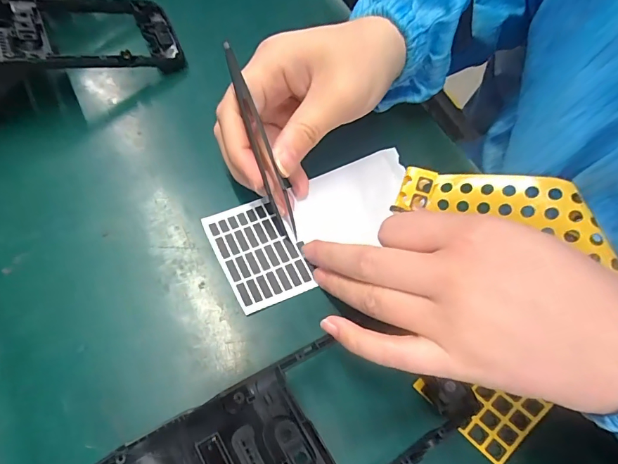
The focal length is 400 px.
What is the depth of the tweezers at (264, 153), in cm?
24.1
